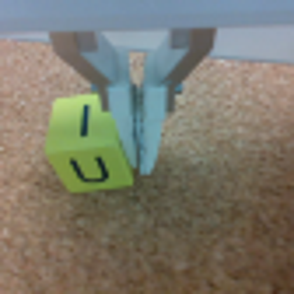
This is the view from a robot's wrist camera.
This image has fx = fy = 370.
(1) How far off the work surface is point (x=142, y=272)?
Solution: 0.0 cm
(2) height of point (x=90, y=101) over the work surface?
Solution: 4.2 cm
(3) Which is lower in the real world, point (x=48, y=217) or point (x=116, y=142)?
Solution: point (x=48, y=217)
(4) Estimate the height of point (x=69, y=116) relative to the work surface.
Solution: 4.1 cm
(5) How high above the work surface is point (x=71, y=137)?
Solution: 4.0 cm
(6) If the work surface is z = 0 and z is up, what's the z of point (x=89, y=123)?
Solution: 4.1 cm
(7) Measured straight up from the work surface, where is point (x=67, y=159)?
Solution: 3.3 cm
